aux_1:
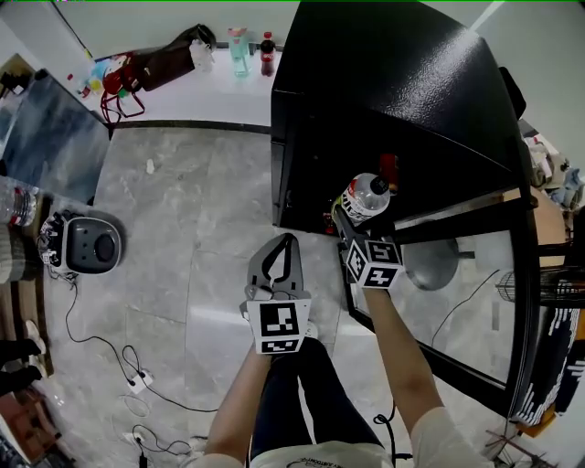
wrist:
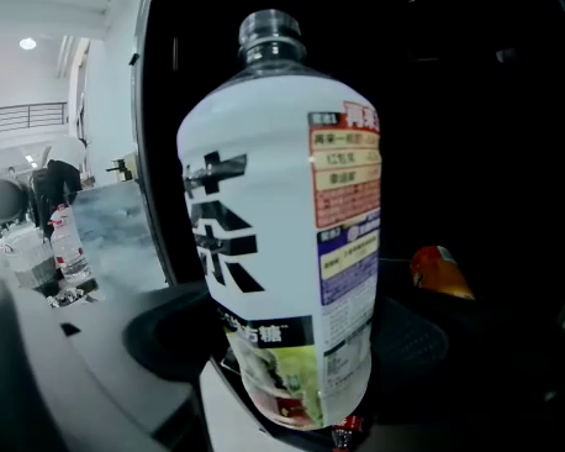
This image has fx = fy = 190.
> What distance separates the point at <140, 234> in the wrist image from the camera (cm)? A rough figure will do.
118
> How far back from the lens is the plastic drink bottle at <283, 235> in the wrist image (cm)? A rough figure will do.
5
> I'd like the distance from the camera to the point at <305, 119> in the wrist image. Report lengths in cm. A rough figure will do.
4
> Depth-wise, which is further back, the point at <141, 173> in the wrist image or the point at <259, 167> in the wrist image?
point at <141, 173> in the wrist image
